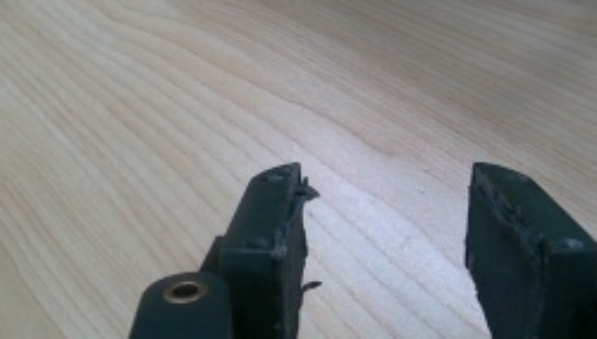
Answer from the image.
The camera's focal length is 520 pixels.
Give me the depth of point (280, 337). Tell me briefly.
About 3.0 inches.
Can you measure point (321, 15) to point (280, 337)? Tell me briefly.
About 6.8 inches.
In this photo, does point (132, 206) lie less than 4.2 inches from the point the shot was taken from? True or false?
false
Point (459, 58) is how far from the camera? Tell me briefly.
The camera is 7.5 inches from point (459, 58).
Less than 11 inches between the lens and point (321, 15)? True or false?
true
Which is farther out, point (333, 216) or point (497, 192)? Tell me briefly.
Looks like point (333, 216).
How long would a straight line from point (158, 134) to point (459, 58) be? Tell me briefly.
Best guess: 4.8 inches.
